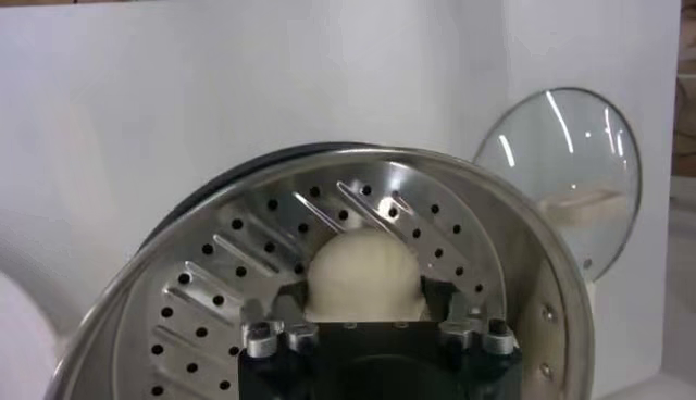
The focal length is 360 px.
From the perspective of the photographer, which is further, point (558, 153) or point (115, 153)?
point (558, 153)

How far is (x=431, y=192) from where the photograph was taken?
0.26 metres

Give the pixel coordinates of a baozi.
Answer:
(362, 274)

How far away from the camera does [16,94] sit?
11.74 inches

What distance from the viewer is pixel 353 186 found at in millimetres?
241

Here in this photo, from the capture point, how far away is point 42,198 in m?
0.31

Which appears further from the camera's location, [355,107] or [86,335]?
[355,107]

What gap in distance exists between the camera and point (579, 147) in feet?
1.58

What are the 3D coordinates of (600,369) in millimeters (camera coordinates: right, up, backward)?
(387, -251, -549)

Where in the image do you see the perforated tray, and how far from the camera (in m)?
(228, 294), 0.227 m

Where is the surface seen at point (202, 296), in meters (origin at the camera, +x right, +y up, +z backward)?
(-0.092, -0.056, -0.222)

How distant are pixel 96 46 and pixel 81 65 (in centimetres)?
2.1

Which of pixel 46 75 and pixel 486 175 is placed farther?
pixel 46 75

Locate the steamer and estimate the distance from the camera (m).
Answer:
(556, 314), 0.238 m

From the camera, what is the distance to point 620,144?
0.50 metres

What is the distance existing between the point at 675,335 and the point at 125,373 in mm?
909

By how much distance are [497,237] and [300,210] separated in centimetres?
15.1

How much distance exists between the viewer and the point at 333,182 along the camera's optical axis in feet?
0.78

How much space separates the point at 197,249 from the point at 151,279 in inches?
1.22

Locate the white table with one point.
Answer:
(141,130)

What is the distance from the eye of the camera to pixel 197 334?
22.5 centimetres

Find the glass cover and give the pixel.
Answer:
(567,163)
